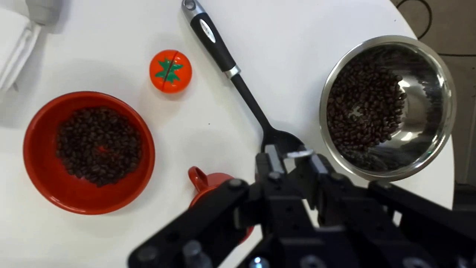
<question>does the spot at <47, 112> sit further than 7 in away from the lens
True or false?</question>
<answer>True.</answer>
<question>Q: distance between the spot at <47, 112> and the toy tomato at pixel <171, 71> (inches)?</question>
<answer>~6.5 in.</answer>
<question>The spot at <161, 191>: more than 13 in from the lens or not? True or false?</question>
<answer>True.</answer>
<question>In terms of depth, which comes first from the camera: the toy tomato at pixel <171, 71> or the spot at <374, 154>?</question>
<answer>The toy tomato at pixel <171, 71>.</answer>
